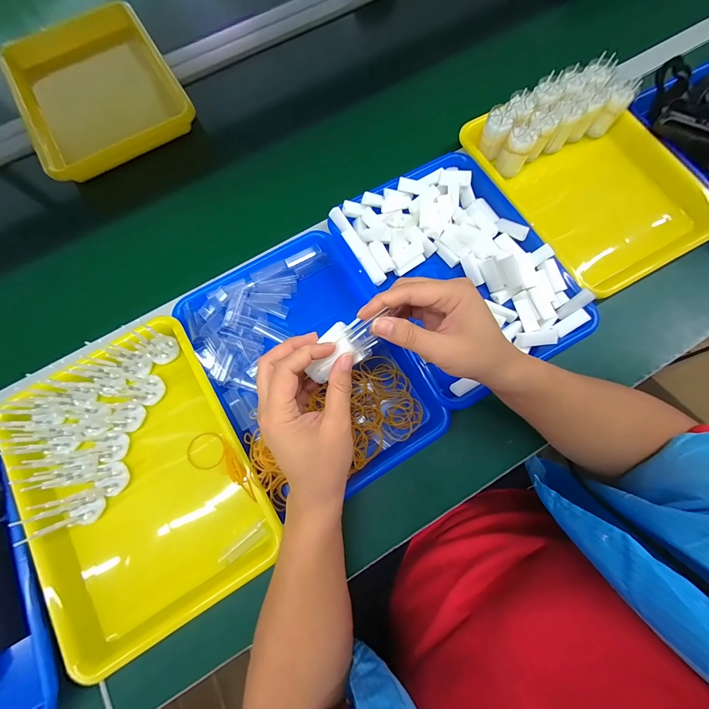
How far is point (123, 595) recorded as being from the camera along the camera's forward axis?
0.36m

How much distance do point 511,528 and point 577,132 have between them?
581 mm

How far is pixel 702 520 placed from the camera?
8.23 inches

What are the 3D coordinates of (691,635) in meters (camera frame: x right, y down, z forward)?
(0.194, 0.162, 0.172)

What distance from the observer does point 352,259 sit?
0.42m

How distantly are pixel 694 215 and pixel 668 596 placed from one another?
529 mm

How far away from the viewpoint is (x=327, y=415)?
0.27 meters

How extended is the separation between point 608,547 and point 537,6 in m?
1.19

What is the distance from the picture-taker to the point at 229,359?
0.39 m

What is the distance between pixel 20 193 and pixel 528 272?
5.106 feet

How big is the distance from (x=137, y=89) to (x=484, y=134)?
0.58 m

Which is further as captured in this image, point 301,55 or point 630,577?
point 301,55

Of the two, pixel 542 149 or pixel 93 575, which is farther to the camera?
pixel 542 149

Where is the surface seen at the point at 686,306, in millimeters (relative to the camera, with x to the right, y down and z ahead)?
(489, -70, 439)

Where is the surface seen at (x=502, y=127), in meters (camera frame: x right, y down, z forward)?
(0.209, -0.322, 0.423)

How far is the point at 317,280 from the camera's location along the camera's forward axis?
433mm

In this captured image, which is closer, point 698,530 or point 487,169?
point 698,530

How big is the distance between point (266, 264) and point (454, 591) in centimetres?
45.4

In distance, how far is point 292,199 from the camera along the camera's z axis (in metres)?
0.61

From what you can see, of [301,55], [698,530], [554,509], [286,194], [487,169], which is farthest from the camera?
[301,55]

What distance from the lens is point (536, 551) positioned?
29.6cm

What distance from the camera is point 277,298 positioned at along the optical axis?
16.74 inches

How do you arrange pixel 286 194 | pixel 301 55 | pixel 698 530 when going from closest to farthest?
1. pixel 698 530
2. pixel 286 194
3. pixel 301 55
